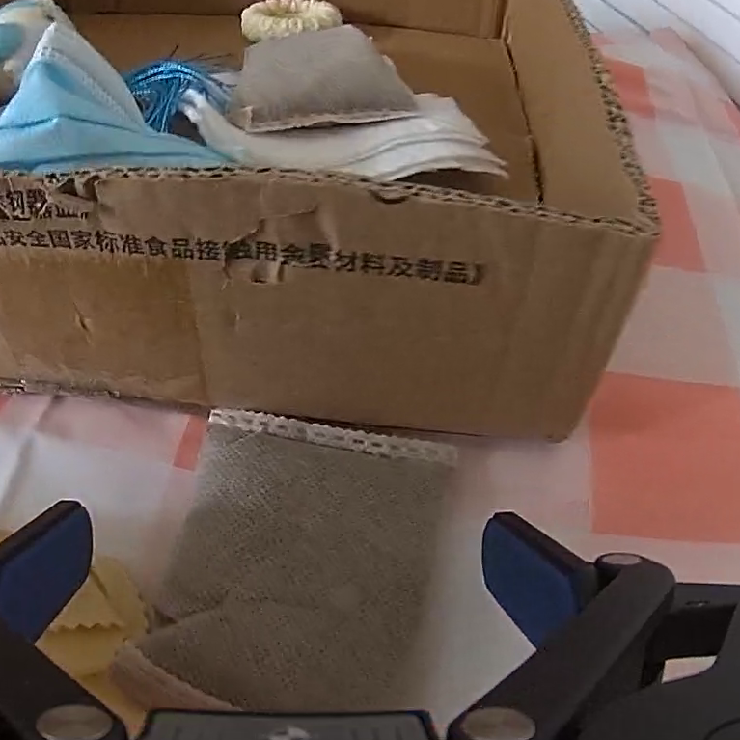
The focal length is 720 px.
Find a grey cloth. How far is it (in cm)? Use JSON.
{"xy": [299, 574], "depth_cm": 16.5}
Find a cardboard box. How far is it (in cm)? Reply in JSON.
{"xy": [476, 304], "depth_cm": 15.0}
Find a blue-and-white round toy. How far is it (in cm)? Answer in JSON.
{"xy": [4, 42], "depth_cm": 24.3}
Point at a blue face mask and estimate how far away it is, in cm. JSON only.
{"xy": [73, 113], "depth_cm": 17.0}
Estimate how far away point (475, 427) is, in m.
0.184
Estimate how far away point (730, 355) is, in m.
0.210
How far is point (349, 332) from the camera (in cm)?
16.2
